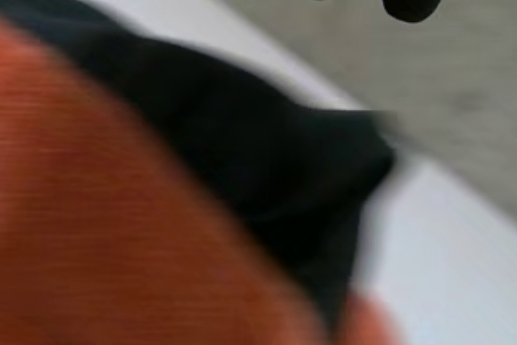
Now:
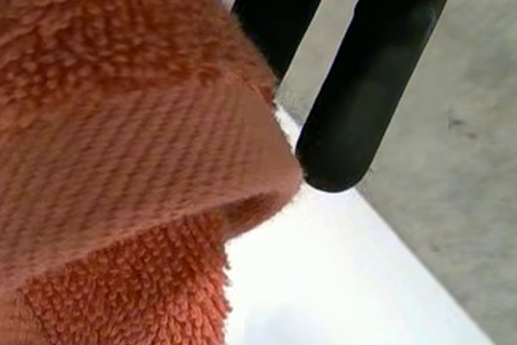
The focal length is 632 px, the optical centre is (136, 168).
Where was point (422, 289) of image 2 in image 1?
out of view
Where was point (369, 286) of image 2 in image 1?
out of view
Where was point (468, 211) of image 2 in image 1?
out of view
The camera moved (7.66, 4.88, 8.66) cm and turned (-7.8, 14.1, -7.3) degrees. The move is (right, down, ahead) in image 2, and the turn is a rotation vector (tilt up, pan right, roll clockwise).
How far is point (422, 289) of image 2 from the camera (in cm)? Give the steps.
In image 1: out of view, so can't triangulate
Depth by eye ≈ 55.2 cm
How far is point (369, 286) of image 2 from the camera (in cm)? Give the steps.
In image 1: out of view, so can't triangulate
Depth by eye ≈ 47.4 cm
